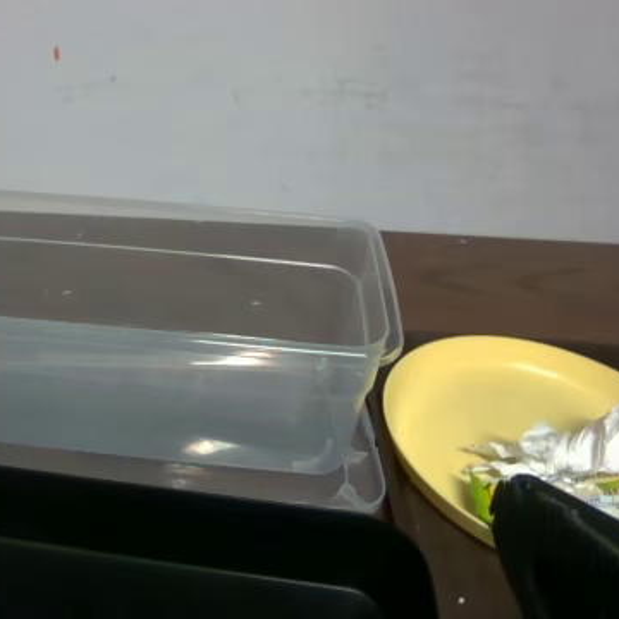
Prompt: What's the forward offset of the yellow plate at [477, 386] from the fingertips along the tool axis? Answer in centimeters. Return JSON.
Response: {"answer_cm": 24.7}

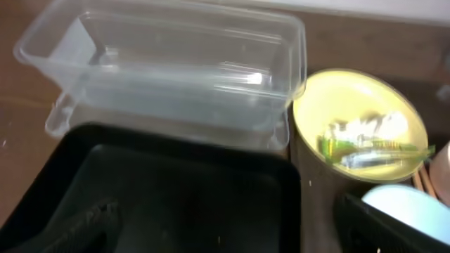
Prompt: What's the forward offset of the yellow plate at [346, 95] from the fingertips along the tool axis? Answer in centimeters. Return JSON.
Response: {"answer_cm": 28.0}

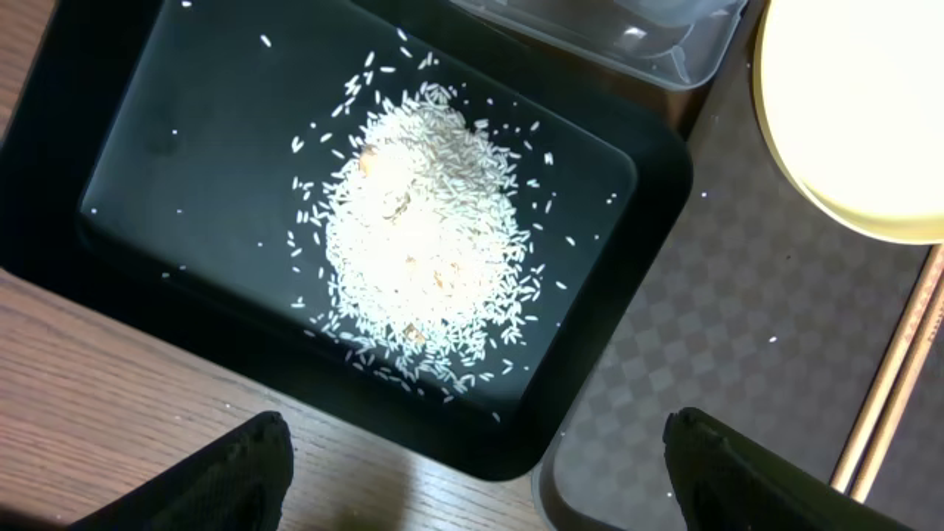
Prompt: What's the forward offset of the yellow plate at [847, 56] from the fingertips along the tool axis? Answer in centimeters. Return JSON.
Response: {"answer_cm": 19.9}

